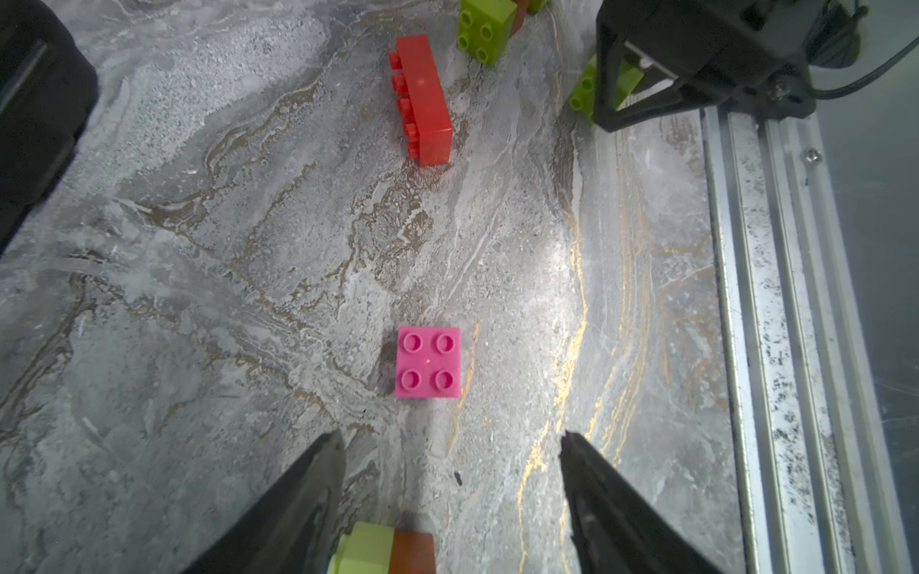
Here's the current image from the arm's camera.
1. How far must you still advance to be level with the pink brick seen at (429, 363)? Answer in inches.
2.2 inches
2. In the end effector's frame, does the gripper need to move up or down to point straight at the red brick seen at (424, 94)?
up
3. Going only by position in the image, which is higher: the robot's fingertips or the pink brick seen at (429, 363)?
the pink brick seen at (429, 363)
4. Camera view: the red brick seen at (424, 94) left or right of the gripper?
left
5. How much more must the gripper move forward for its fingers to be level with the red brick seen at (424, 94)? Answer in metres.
0.135 metres
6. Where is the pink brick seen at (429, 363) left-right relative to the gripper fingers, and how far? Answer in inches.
left 0.4 inches
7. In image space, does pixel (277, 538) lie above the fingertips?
no
